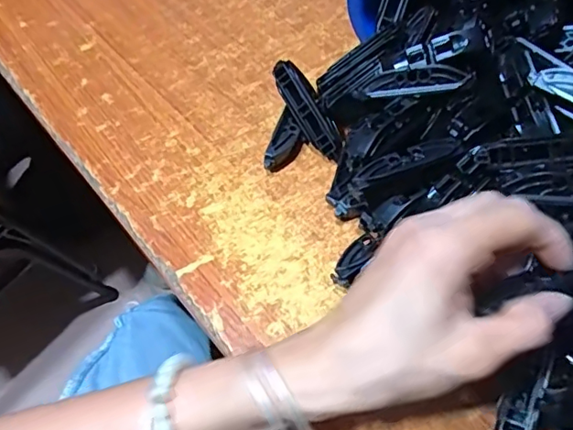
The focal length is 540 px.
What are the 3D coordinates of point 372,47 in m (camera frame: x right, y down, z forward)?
(0.067, -0.131, 0.425)

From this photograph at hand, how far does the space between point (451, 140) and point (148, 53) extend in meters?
0.288

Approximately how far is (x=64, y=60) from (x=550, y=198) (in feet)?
1.367

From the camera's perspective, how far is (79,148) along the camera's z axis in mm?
436

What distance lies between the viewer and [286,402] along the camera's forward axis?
0.229m

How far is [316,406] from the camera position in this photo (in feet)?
0.729

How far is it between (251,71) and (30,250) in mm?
519

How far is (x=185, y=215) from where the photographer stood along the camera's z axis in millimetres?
392

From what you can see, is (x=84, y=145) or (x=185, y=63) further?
(x=185, y=63)

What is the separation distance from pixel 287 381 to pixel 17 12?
1.557 feet

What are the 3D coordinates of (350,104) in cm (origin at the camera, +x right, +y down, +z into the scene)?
(4.6, -8.0, 39.4)

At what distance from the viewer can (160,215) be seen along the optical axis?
1.287ft

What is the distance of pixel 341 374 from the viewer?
0.218 meters

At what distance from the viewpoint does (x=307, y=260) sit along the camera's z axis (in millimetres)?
363

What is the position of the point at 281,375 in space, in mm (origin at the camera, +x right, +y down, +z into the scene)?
(-2, 70, 234)

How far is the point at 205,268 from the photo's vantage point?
0.366m

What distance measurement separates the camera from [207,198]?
39.8cm

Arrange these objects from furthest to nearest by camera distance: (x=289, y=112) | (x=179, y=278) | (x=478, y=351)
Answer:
(x=289, y=112) → (x=179, y=278) → (x=478, y=351)

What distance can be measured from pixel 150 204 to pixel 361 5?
224 mm

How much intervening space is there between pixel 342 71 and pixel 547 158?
185mm

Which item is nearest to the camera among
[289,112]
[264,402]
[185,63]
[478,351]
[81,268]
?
[478,351]

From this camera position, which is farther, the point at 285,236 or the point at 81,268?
the point at 81,268

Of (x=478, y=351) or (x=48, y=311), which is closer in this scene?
(x=478, y=351)
